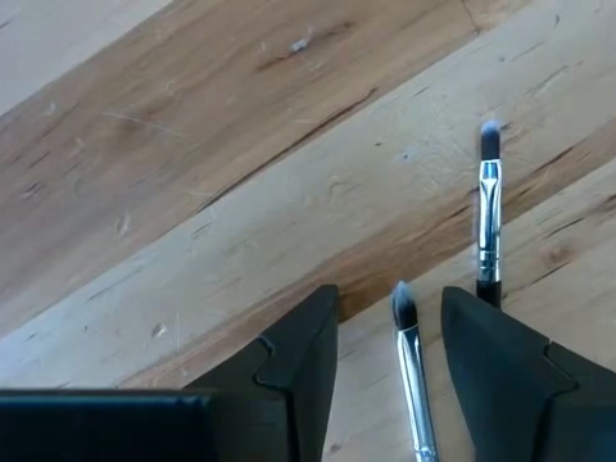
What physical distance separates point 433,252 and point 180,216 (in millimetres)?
64

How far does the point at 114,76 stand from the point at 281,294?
2.55 inches

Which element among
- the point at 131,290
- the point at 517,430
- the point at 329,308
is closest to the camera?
the point at 517,430

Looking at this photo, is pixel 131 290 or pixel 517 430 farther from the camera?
pixel 131 290

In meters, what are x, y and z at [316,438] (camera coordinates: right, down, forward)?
(0.002, 0.040, 0.081)

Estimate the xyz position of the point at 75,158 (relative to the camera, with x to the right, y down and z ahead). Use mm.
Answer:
(-55, -17, 104)

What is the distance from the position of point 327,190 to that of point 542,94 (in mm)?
58

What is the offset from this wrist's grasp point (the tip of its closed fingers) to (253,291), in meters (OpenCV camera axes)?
(-0.035, -0.004, 0.000)

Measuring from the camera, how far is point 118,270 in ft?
0.355

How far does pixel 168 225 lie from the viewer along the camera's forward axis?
0.106m

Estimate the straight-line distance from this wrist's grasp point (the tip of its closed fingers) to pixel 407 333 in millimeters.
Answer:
9

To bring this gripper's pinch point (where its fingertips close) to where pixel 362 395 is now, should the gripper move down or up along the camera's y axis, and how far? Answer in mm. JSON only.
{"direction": "down", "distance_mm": 25}

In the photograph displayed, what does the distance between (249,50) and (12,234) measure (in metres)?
0.072

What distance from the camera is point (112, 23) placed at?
0.099 m

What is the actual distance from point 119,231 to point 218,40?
5.2 cm

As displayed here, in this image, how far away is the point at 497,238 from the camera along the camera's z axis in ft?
0.339

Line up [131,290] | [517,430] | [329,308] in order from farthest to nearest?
1. [131,290]
2. [329,308]
3. [517,430]

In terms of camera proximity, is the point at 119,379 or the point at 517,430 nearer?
the point at 517,430

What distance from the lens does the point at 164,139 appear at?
103mm

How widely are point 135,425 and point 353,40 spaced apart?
0.295ft

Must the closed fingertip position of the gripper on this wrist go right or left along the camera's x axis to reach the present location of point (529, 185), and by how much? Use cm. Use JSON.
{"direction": "right", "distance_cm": 3.5}

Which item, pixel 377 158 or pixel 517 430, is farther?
pixel 377 158

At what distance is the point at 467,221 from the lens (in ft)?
0.338

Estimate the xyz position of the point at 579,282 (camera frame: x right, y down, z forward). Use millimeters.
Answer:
(73, 14, 105)

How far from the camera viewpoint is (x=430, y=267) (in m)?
0.105

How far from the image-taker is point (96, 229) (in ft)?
0.350

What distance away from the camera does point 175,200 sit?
0.105 m
